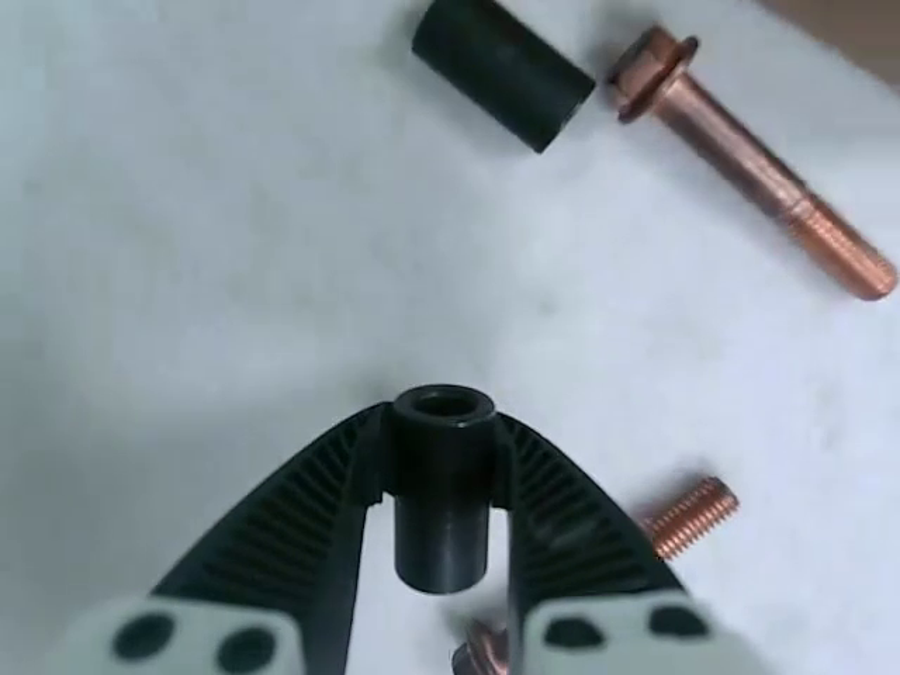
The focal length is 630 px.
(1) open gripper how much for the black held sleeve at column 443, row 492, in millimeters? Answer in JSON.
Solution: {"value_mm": 22}
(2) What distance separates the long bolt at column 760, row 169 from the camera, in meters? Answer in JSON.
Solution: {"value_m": 0.128}
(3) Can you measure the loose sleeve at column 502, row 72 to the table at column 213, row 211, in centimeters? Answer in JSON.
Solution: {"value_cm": 7.0}
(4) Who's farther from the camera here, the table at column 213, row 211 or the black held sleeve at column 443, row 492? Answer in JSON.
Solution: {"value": "table"}
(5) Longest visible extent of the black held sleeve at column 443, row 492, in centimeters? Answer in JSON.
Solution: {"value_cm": 4.2}
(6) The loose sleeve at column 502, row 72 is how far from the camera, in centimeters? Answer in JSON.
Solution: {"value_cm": 12.3}
